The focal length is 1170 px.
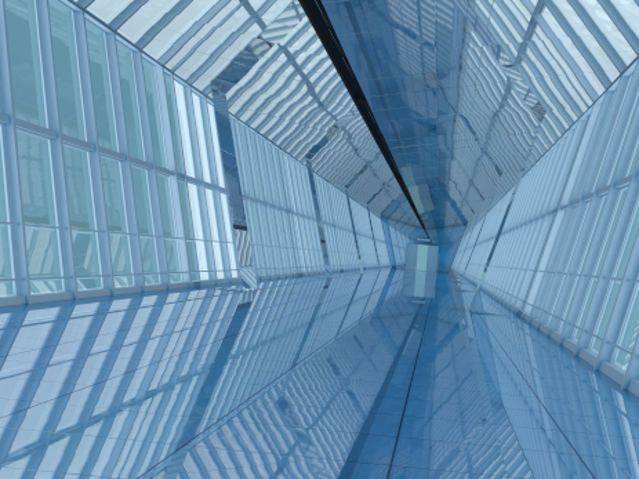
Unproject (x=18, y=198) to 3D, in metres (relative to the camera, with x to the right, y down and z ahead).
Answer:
(-3.85, -0.59, 15.97)

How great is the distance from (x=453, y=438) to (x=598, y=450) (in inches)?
33.1

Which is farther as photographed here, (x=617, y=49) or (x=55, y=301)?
(x=617, y=49)

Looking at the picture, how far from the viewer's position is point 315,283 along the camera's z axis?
121ft

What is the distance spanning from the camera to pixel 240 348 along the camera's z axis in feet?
39.8

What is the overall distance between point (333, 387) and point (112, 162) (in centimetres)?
2753

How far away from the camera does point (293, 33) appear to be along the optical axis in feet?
51.0

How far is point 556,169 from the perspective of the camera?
84.3ft

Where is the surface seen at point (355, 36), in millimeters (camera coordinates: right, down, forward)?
(433, -2526, 15104)

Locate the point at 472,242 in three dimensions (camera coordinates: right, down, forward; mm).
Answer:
(8014, 131, 63811)

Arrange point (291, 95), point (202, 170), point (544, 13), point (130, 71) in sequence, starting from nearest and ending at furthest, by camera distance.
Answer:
point (544, 13)
point (291, 95)
point (202, 170)
point (130, 71)

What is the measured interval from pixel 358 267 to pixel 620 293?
51.1 m

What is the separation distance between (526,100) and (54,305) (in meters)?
11.0

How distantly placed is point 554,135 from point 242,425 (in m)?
19.6

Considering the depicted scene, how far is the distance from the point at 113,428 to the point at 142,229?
31.0 m

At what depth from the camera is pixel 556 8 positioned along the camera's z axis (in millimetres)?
14487

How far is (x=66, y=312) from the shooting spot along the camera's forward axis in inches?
591

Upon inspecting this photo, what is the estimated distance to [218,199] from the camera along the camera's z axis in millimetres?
26396

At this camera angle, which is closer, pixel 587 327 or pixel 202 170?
pixel 587 327

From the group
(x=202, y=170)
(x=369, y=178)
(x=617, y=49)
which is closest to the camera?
(x=617, y=49)

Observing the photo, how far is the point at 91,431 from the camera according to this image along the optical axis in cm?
654

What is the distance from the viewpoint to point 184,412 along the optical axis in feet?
24.6

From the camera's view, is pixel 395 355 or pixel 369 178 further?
pixel 369 178
